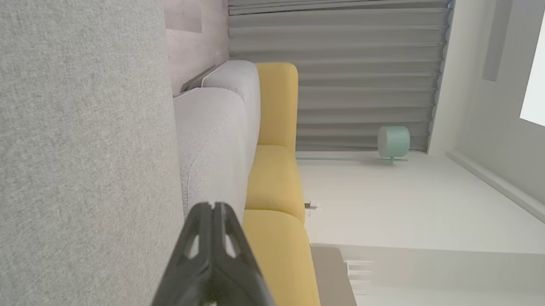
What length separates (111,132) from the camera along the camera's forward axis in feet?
0.719

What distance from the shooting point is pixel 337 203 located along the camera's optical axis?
265.1 centimetres

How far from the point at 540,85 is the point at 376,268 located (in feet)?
6.354

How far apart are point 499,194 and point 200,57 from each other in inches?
97.36

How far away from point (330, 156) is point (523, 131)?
1.551 meters

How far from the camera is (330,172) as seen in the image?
3299 millimetres

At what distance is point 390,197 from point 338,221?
2.042 feet

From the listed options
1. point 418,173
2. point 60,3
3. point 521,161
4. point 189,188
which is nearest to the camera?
point 60,3

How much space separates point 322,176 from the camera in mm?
3218

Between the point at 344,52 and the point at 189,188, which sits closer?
the point at 189,188

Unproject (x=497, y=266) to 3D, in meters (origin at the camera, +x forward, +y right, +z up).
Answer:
(2.122, 1.261, -0.649)

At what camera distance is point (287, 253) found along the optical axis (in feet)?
4.668

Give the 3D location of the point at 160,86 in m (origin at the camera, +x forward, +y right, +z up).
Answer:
(0.335, -0.109, 0.066)

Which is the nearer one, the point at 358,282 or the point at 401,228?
the point at 358,282

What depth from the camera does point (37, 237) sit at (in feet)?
0.469

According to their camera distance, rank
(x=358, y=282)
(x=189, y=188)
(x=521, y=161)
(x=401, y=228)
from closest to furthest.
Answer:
(x=189, y=188)
(x=358, y=282)
(x=401, y=228)
(x=521, y=161)

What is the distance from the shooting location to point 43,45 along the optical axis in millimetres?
154

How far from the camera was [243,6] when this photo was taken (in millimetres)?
3524

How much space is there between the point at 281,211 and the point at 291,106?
1.332 metres

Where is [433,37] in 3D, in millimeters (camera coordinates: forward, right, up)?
(3645, 1488, 1078)

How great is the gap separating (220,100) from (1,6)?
1.163 m

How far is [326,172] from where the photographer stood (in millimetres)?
3297
